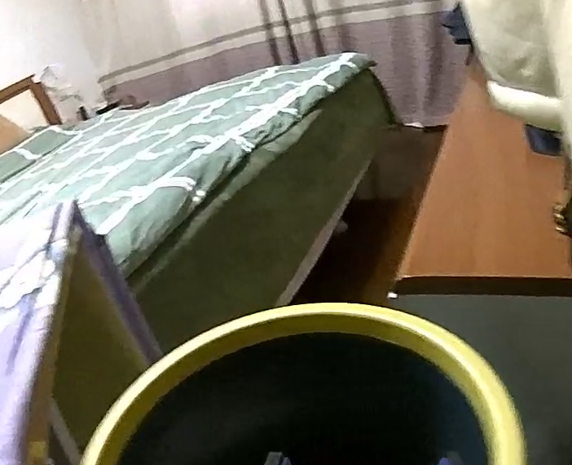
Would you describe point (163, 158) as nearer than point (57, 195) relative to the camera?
Yes

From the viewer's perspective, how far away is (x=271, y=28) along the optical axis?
2931mm

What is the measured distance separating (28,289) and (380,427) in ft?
0.95

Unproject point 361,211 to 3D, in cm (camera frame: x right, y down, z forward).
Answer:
(31.4, -9.0, 210.6)

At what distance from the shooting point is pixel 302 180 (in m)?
1.41

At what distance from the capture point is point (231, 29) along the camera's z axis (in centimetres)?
301.8

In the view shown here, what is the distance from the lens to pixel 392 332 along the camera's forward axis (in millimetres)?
286

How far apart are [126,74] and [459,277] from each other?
3400 millimetres

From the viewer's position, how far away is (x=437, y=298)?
0.54m

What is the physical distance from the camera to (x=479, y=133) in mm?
920

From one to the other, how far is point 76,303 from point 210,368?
0.31m

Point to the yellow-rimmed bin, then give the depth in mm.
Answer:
(473,383), 230 mm

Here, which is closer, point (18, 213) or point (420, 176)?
point (18, 213)

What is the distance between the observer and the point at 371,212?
6.902ft

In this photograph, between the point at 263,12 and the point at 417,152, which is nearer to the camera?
the point at 417,152

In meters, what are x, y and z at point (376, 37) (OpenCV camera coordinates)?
(0.470, -1.134, 2.690)

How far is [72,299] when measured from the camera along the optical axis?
549mm

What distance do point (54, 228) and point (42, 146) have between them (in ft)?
7.85
